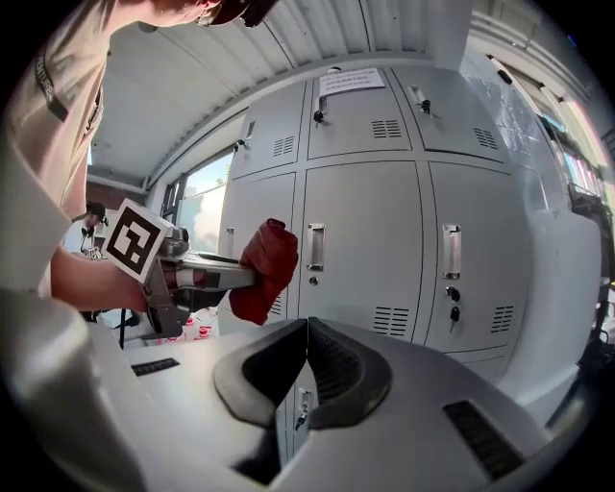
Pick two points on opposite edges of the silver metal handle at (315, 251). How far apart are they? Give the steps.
Real size ≈ 10.6 cm
Opposite edges: (315, 270), (317, 223)
Size in the image = √((317 - 315)² + (270 - 223)²) = 47 px
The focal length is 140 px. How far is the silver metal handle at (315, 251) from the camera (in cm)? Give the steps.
Depth = focal length × real size / size in the image = 140 × 10.6 / 47 = 31.6 cm
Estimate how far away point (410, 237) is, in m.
0.252
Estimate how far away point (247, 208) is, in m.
0.412
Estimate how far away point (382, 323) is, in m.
0.259
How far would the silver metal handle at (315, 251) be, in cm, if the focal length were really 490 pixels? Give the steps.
Depth = focal length × real size / size in the image = 490 × 10.6 / 47 = 110.5 cm
